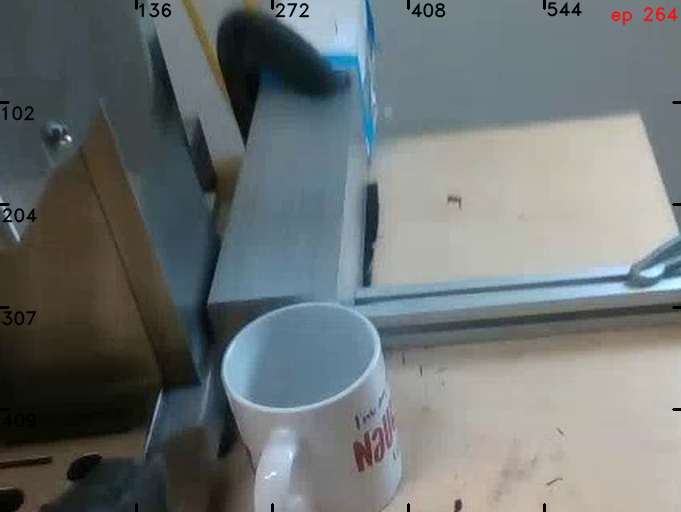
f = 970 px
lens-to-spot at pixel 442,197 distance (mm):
759
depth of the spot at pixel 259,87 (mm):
809
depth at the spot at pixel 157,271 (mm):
508
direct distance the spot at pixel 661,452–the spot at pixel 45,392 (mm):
341
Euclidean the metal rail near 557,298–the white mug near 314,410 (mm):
205
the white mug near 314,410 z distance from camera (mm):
459
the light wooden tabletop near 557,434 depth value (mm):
544
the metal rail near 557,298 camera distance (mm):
595
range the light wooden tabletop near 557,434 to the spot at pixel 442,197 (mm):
264
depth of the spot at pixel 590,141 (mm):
791
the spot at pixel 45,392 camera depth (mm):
557
